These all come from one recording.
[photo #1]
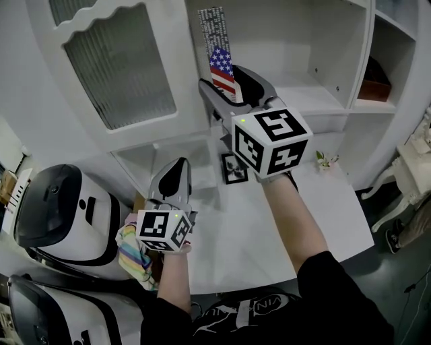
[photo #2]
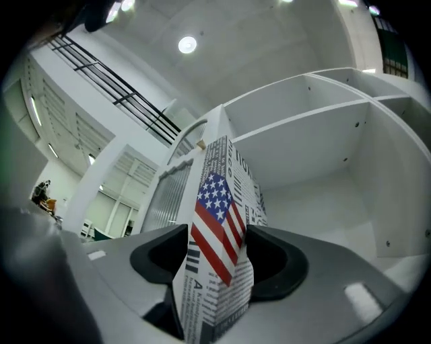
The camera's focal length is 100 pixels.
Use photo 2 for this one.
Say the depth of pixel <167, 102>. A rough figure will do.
Estimated at 2.8 m.

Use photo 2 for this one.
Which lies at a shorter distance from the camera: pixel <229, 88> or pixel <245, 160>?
The nearer one is pixel <245, 160>.

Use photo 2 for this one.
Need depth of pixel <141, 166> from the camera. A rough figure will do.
Close to 2.0 m.

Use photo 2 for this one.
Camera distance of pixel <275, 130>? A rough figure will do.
Maybe 0.2 m.

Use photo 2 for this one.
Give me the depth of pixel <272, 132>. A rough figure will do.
Pixel <272, 132> sits about 0.2 m away.

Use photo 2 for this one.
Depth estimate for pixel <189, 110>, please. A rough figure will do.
Estimated at 3.3 m.

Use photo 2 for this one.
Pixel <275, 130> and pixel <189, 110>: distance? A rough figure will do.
Around 3.9 m, point to point.

